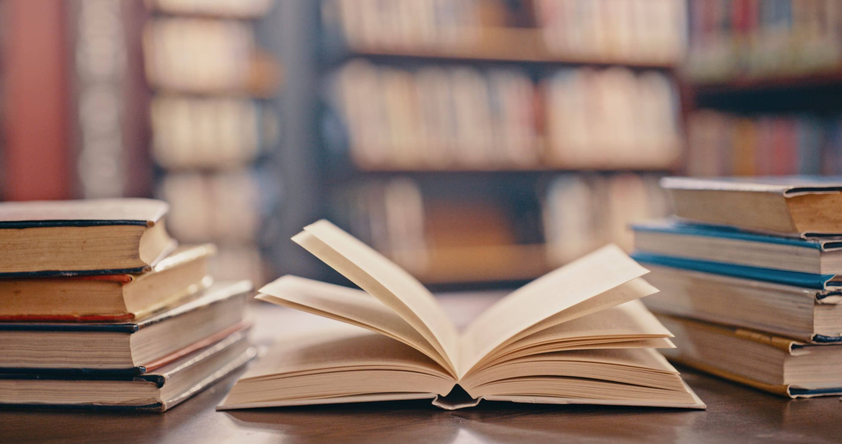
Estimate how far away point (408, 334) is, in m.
0.50
